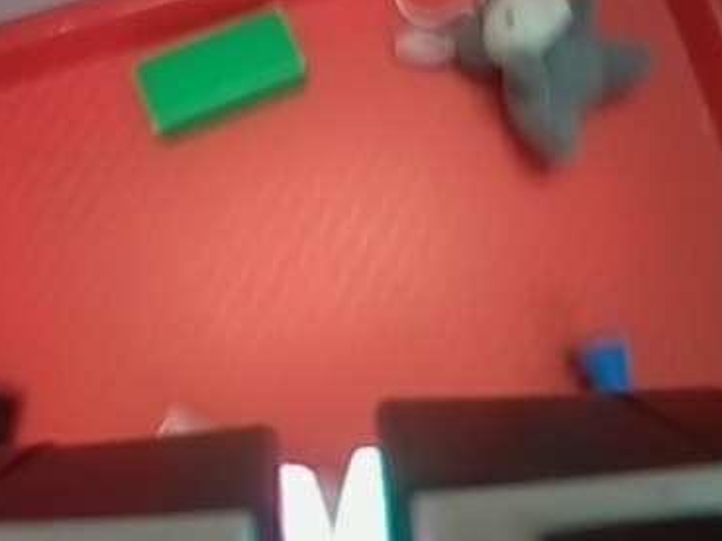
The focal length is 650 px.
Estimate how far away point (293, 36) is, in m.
0.252
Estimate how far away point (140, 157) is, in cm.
25.0
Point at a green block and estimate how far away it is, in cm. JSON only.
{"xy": [216, 73], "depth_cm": 24.7}
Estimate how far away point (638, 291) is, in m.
0.246
